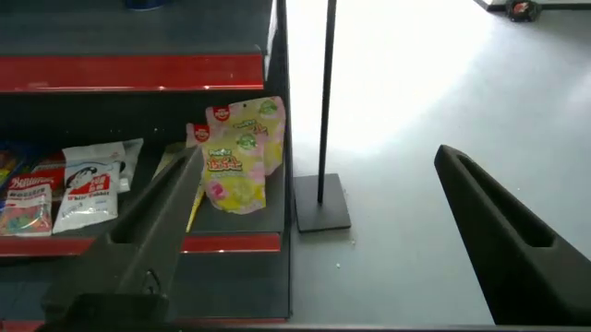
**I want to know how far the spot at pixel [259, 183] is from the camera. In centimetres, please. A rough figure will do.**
approx. 65 cm

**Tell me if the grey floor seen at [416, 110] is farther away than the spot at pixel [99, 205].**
yes

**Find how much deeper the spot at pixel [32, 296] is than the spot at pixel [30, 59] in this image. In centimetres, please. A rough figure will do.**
approx. 62 cm

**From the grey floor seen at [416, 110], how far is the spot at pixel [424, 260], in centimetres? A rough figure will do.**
approx. 96 cm

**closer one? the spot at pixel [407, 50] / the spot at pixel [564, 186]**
the spot at pixel [564, 186]

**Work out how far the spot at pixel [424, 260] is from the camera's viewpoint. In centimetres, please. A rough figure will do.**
approx. 119 cm

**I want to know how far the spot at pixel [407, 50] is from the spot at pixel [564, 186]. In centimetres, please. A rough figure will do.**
approx. 131 cm

